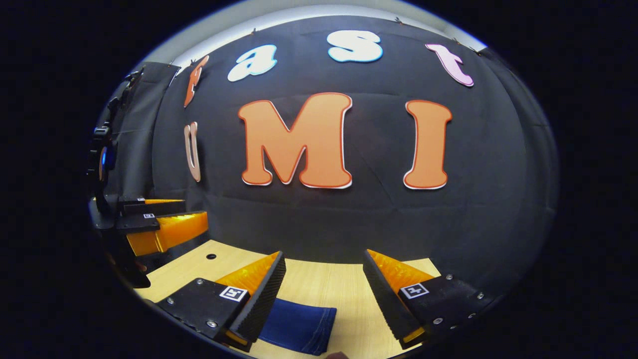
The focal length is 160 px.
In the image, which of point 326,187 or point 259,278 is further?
point 326,187

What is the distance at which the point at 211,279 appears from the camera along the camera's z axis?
39.5cm

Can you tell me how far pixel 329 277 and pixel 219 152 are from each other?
696 mm

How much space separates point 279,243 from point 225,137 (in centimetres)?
51.5

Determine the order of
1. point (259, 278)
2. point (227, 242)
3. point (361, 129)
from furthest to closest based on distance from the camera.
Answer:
1. point (227, 242)
2. point (361, 129)
3. point (259, 278)

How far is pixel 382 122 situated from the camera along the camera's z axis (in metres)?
0.401

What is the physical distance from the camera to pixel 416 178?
1.328 feet

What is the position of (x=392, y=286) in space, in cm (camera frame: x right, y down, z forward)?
(4.6, 7.4, 7.3)

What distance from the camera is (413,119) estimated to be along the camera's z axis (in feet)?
1.235

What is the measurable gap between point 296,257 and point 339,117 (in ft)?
1.968

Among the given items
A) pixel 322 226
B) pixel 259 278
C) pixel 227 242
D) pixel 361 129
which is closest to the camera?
pixel 259 278

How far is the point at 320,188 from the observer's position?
18.41 inches

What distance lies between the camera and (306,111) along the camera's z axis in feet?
1.384

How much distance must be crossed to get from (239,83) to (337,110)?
0.432m

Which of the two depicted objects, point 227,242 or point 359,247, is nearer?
point 359,247

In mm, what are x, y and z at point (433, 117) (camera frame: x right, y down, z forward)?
(348, -229, 356)

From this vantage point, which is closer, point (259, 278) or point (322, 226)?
point (259, 278)

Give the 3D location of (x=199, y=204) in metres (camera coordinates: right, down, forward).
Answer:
(-0.597, 0.117, 0.621)

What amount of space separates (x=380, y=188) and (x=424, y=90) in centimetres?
40.9

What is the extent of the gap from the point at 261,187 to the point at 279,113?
0.919 ft

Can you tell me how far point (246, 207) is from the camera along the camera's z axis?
548 mm

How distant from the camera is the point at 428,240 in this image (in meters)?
0.460

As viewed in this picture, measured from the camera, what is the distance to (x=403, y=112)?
1.246 ft
